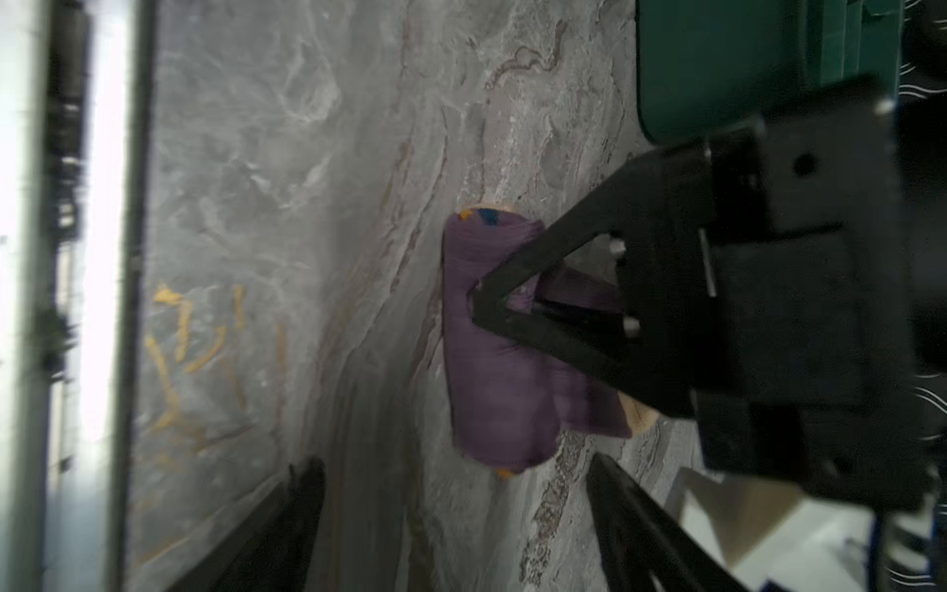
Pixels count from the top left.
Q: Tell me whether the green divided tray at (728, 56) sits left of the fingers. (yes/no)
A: no
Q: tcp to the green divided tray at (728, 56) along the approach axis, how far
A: 149 millimetres
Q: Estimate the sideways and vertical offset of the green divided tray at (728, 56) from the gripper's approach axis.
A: 149 millimetres to the right, 112 millimetres up
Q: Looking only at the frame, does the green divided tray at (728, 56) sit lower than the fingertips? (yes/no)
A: no
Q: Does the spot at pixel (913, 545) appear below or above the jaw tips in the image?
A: below
